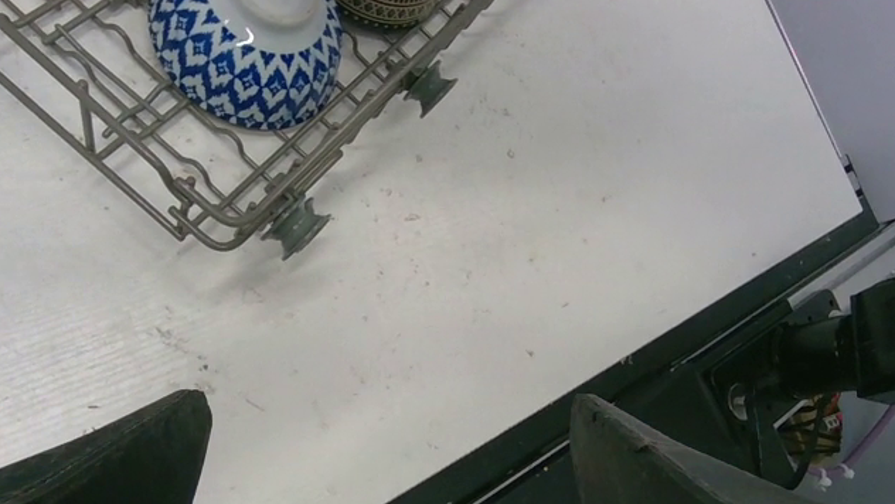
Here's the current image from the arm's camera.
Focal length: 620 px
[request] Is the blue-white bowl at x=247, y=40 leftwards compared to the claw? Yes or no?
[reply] yes
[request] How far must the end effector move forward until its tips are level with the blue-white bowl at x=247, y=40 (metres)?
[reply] 0.249 metres along the approach axis.
